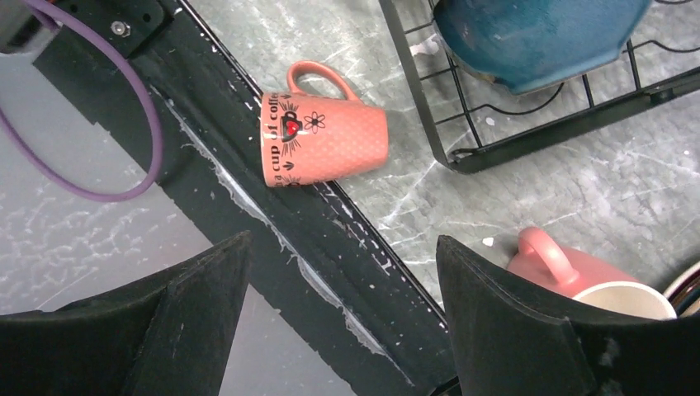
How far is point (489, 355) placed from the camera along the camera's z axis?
0.09m

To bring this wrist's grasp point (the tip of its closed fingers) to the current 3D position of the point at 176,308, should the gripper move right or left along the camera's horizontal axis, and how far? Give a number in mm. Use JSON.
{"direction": "left", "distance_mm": 38}

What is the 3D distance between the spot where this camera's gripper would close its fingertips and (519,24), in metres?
0.14

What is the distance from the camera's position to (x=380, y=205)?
318 mm

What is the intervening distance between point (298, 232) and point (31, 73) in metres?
0.26

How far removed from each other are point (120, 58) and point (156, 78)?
6.2 cm

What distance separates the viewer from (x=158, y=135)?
0.26 meters

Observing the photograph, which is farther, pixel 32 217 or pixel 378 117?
pixel 32 217

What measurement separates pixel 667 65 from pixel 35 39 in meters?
0.51

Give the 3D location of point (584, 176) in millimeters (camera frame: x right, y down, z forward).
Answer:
(199, -17, 309)

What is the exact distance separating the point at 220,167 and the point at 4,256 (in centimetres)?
22.6

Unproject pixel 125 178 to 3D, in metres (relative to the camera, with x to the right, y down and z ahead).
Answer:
(-0.202, -0.016, 0.312)

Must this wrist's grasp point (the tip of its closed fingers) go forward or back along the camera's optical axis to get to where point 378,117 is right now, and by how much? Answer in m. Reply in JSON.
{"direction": "forward", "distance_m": 0.110}

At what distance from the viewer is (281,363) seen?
35.1cm

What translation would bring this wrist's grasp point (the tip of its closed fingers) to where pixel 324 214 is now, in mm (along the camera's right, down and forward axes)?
(-23, -2, 171)

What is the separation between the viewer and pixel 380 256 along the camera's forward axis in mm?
328

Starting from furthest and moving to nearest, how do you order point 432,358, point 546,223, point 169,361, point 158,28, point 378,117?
point 432,358, point 546,223, point 158,28, point 378,117, point 169,361

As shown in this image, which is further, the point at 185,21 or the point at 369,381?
the point at 369,381

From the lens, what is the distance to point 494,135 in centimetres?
30.3

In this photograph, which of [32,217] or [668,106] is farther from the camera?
[32,217]

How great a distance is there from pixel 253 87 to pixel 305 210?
11.3cm

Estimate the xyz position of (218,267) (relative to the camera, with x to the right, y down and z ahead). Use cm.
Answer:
(-4.4, 2.3, 11.3)

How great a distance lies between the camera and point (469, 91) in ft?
0.97

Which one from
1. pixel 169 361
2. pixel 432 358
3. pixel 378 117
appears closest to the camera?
pixel 169 361

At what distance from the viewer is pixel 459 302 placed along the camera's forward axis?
11.3 centimetres

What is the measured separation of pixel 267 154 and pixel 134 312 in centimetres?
17.6

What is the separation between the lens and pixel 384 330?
34.4 centimetres
